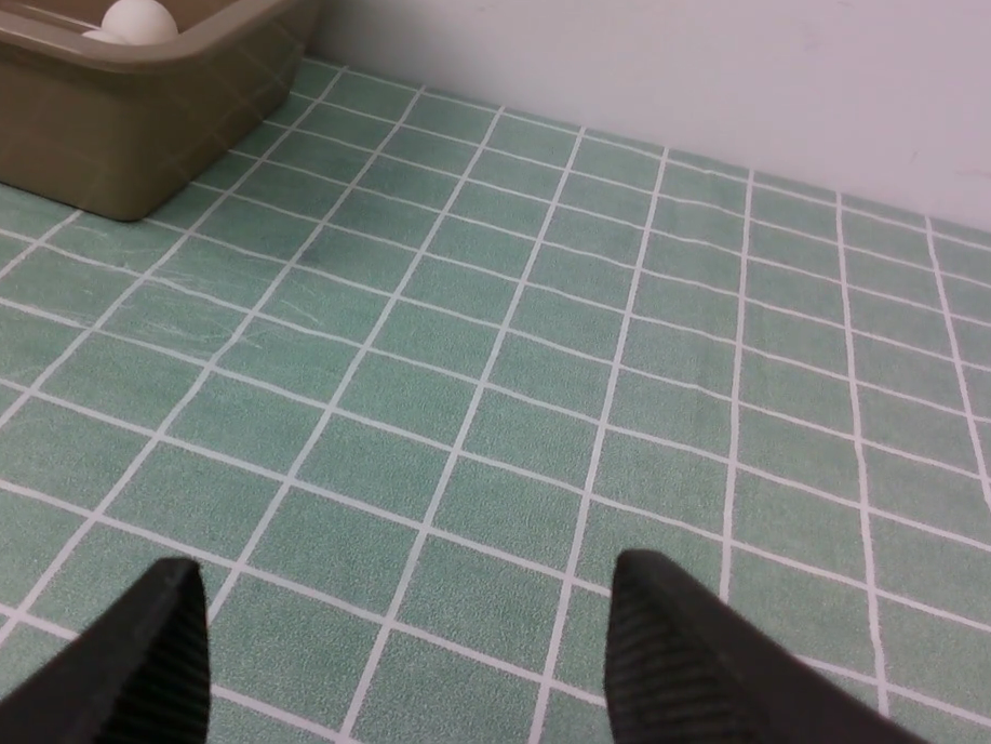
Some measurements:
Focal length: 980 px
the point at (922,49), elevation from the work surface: 8.5cm
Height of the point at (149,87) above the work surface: 7.5cm
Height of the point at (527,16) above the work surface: 5.3cm
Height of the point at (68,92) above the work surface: 6.5cm
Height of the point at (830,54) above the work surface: 7.1cm
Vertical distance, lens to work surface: 23.9cm
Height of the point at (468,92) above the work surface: 0.0cm
